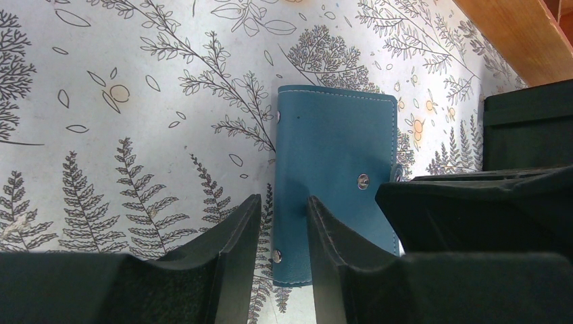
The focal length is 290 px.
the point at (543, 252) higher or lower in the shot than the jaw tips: Lower.
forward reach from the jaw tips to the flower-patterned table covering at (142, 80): 1 inch.
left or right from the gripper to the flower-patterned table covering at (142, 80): Left.
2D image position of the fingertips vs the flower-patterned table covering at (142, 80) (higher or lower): Lower.
